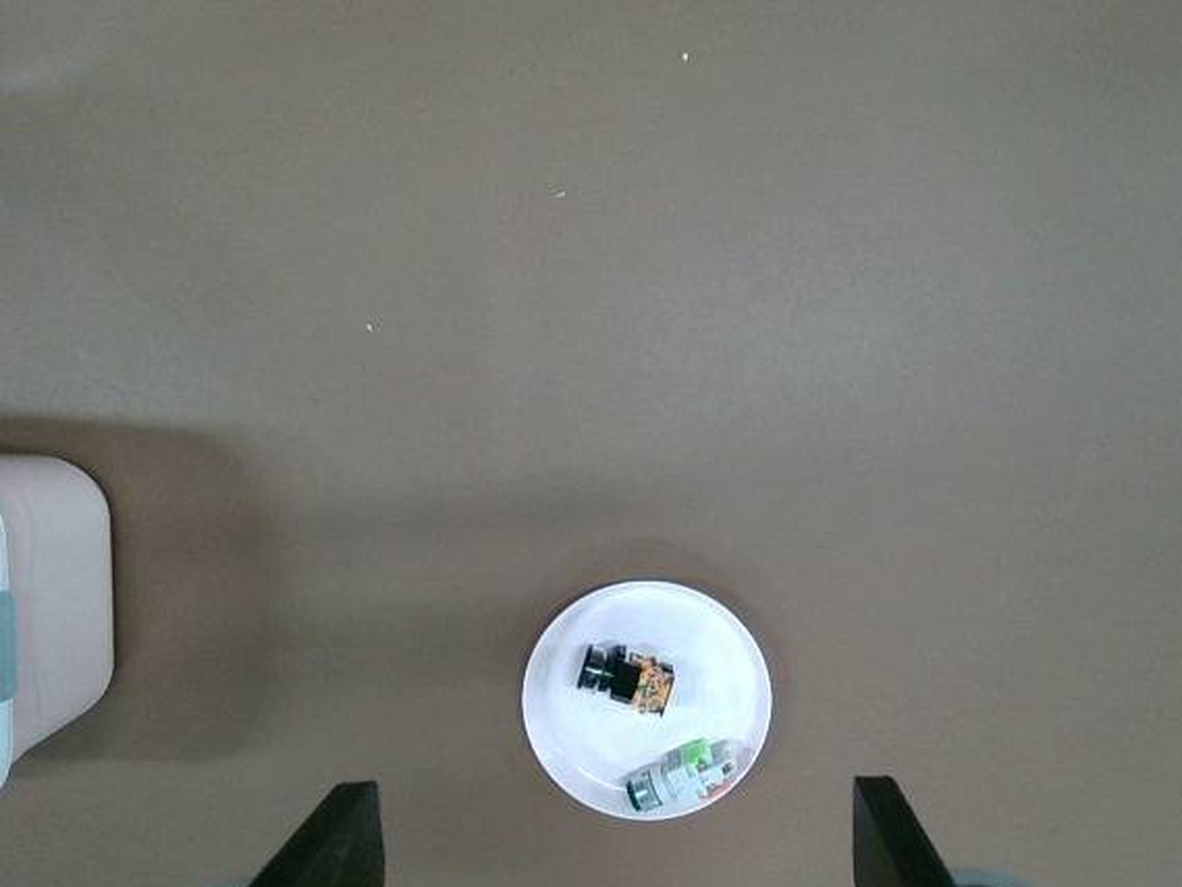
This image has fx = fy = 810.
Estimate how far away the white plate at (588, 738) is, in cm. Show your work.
Actual size ≈ 18.4 cm
Edges: (522, 701), (769, 701)
Size in pixels = 769 - 522 = 247 px
Distance = focal length × actual size / size in pixels = 810 × 18.4 / 247 = 60.3 cm
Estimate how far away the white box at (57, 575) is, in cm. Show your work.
Actual size ≈ 18.2 cm
Edges: (57, 460), (57, 728)
Size in pixels = 728 - 460 = 268 px
Distance = focal length × actual size / size in pixels = 810 × 18.2 / 268 = 55.0 cm
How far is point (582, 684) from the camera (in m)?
0.580
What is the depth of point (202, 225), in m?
0.568
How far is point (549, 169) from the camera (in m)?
0.565
